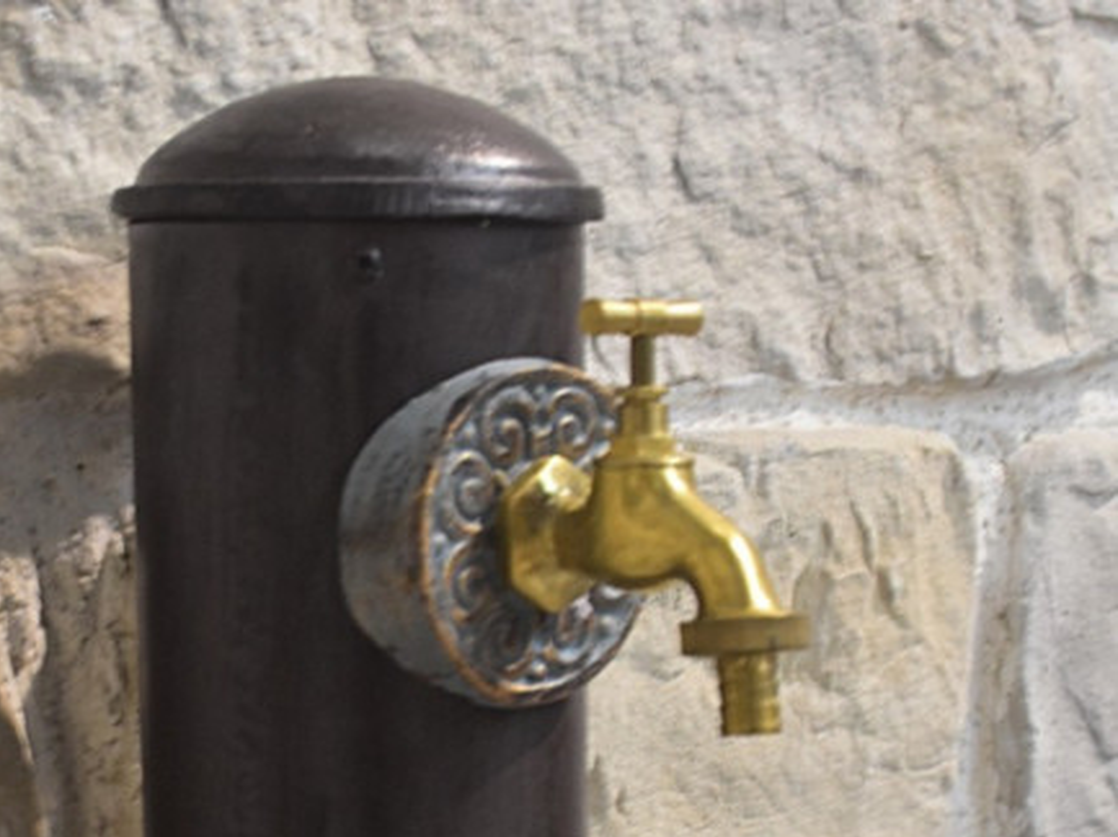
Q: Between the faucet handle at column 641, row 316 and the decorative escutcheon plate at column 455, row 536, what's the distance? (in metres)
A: about 0.084 metres
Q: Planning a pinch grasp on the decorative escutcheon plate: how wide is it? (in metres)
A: about 0.085 metres
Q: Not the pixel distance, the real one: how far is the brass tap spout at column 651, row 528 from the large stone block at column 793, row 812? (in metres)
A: about 0.351 metres
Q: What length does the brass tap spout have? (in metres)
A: about 0.117 metres
